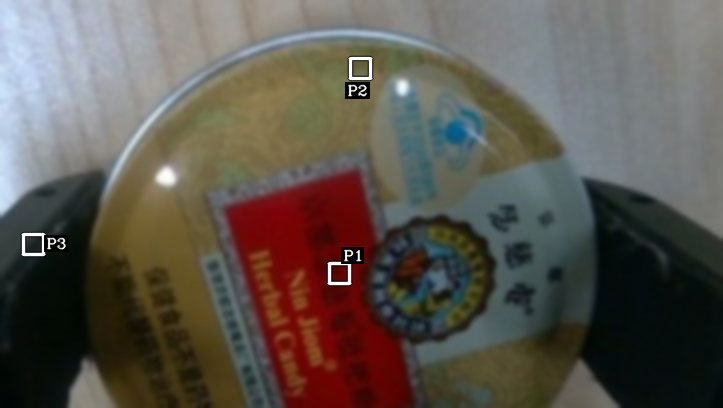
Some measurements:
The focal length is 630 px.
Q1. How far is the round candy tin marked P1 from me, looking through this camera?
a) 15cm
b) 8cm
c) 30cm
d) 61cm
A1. b

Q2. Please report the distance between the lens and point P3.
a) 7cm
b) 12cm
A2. a

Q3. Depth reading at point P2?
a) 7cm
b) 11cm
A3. a

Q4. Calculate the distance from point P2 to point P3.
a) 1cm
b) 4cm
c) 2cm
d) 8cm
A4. b

